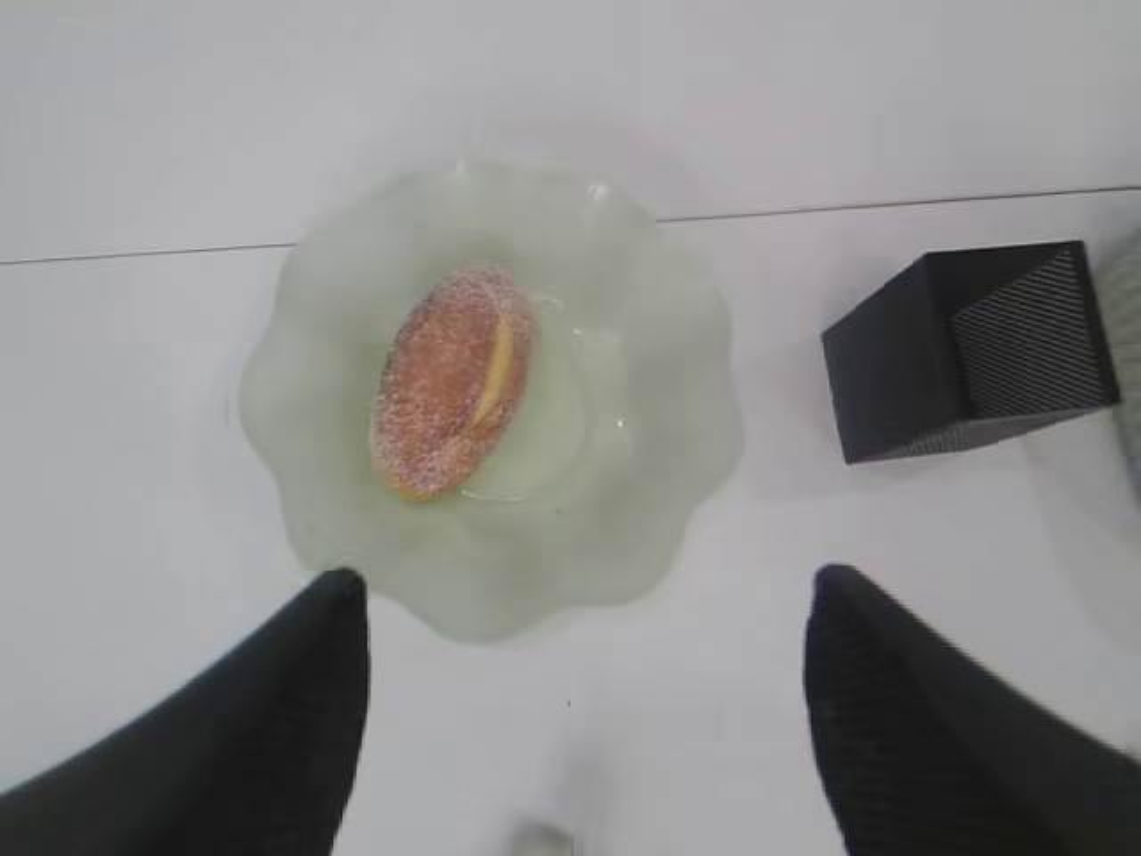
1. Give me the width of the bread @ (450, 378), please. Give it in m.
approximately 0.060 metres
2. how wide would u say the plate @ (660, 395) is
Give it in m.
approximately 0.215 metres
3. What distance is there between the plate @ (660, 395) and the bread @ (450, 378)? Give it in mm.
approximately 106 millimetres
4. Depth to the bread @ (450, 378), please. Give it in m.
approximately 0.381 metres
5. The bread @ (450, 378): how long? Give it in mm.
approximately 120 millimetres
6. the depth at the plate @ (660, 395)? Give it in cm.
approximately 42.5 centimetres
